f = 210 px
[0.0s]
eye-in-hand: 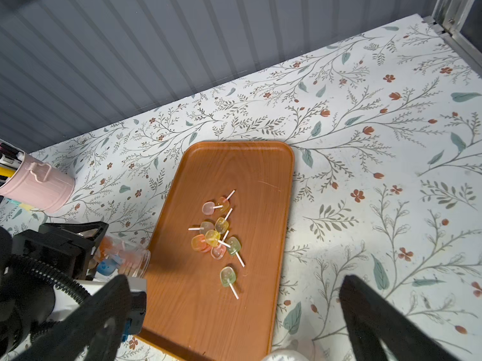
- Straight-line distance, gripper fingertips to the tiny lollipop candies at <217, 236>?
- ~24.2 centimeters
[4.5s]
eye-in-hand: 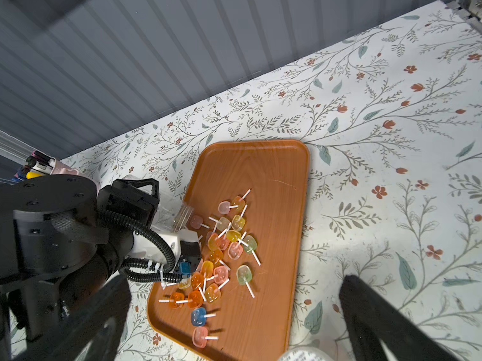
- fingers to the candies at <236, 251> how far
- ~23.6 centimeters
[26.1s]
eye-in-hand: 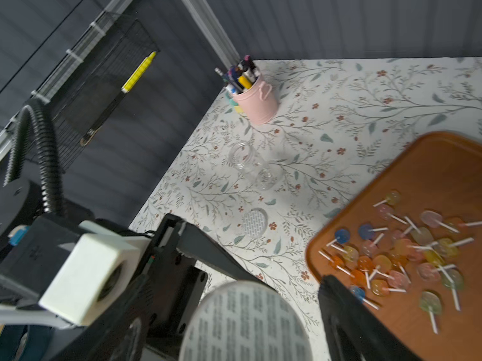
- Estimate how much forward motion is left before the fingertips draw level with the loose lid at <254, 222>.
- ~30.2 centimeters
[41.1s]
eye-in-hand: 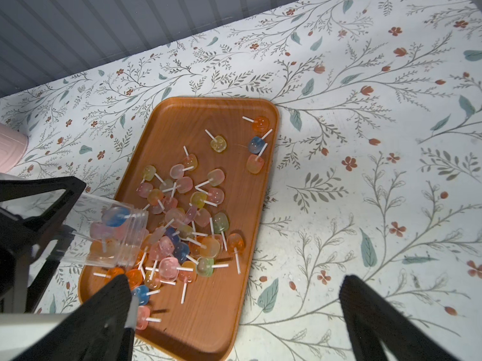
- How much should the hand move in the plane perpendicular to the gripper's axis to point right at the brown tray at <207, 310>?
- left: 3.5 centimeters, down: 15.0 centimeters
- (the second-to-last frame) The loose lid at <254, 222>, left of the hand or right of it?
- right
